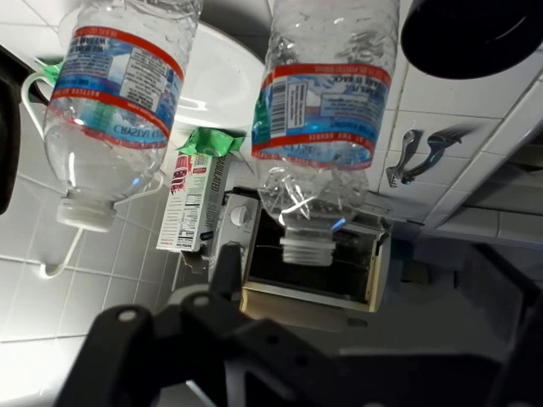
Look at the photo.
Range to the spot at pixel <233, 372>?
3.7 in
What's the range from the camera to the spot at pixel <431, 310>?
56.1 in
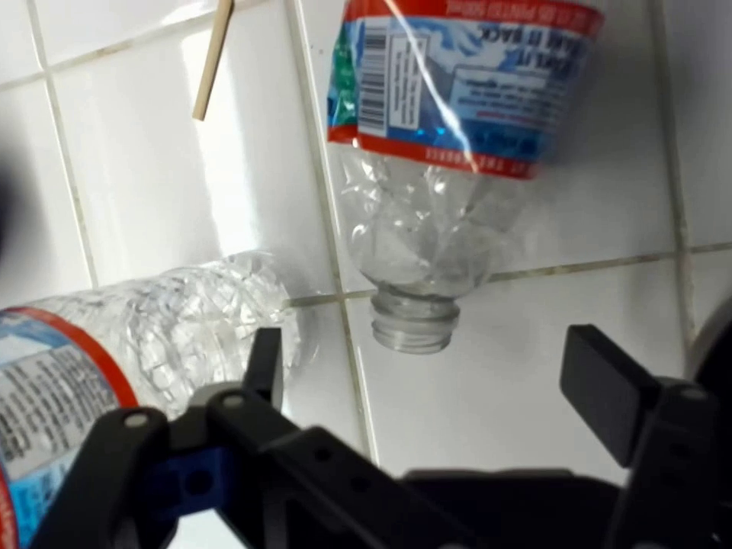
Range to the spot at pixel <639, 351>?
7.5 in
What's the range from the camera to the spot at pixel <411, 361>?
8.3 in
